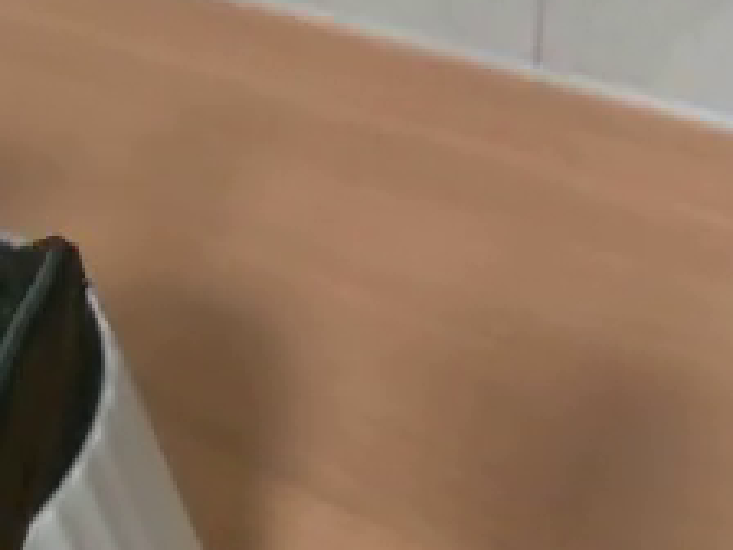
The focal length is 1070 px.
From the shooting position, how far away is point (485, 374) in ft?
1.820

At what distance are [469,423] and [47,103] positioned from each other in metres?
0.412

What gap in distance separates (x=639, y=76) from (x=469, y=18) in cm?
12.7

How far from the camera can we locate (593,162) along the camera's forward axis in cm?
67.3

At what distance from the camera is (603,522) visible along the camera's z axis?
1.606ft

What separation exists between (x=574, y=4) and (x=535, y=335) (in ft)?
0.818

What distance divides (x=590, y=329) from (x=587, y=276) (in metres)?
0.040

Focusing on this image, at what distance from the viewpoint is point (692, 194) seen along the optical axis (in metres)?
0.647

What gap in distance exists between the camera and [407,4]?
0.775m

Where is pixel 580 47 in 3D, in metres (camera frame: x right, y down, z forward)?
(0.146, -0.155, 0.722)

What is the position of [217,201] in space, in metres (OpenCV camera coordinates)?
(-0.092, -0.047, 0.675)

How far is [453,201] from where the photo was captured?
0.657 meters

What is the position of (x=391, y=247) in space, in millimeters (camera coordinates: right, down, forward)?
(15, -17, 631)

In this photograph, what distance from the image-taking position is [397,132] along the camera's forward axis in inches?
28.09

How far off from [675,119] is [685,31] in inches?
2.30

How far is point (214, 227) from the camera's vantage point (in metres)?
0.656

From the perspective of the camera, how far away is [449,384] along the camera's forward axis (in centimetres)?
55.2

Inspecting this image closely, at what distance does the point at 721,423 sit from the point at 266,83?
40.6 centimetres
